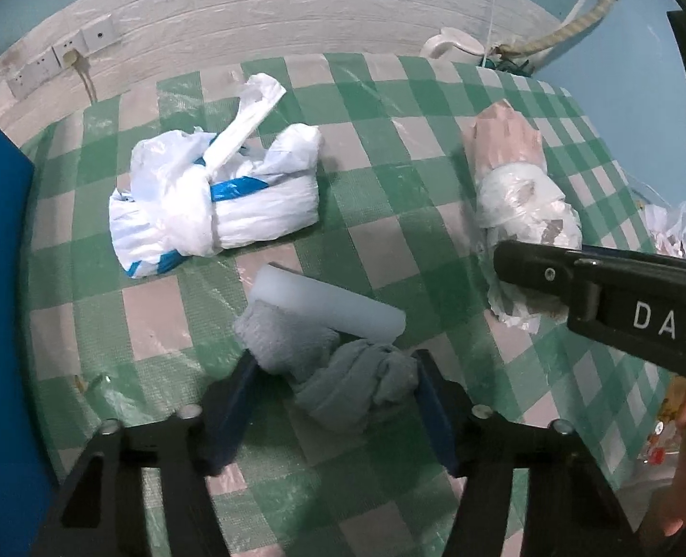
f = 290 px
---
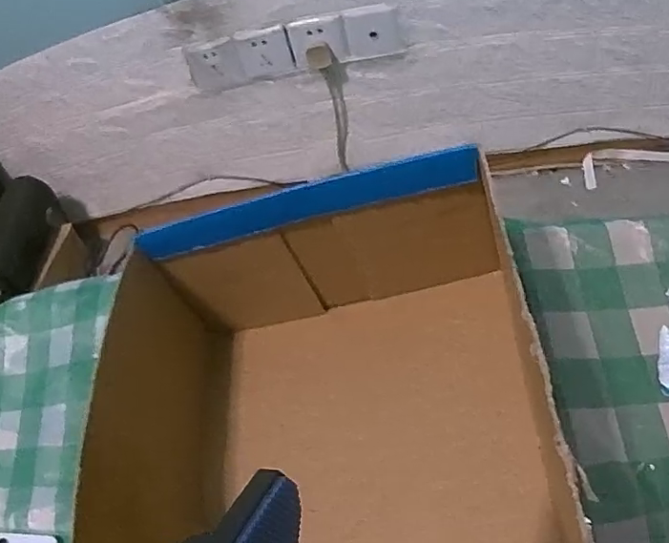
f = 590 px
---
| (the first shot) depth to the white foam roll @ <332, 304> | 12.3 centimeters |
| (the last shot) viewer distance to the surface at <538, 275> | 36.9 centimeters |
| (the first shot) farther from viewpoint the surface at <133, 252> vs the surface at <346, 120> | the surface at <346, 120> |
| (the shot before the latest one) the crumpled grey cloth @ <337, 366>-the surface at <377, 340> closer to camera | the crumpled grey cloth @ <337, 366> |
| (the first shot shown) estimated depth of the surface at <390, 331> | 12.6 centimeters |
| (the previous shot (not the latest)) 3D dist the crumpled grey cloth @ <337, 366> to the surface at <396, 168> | 12.4 centimeters |
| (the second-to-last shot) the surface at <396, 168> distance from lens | 16.9 centimeters |
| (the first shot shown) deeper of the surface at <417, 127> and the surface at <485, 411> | the surface at <417, 127> |
